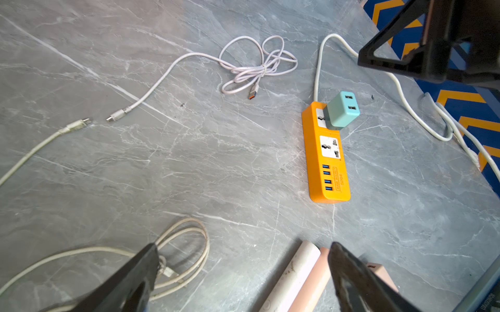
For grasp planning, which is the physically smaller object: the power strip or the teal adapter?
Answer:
teal adapter
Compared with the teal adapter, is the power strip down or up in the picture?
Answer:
down
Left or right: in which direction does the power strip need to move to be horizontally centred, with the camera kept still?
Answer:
left
